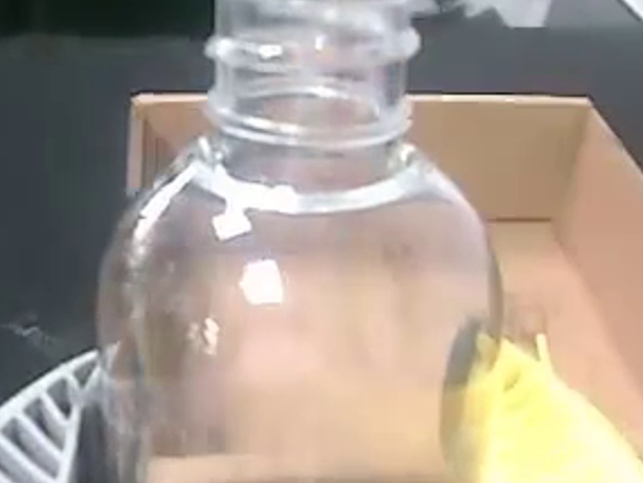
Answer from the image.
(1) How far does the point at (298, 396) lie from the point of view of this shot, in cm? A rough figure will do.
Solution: 10cm
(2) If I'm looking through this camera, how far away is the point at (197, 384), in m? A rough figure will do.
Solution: 0.10m
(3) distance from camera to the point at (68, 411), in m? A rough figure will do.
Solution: 0.11m
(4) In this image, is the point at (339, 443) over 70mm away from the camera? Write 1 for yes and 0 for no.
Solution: 1
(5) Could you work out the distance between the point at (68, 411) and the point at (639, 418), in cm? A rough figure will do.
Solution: 25cm
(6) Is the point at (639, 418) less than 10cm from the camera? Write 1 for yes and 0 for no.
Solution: 0
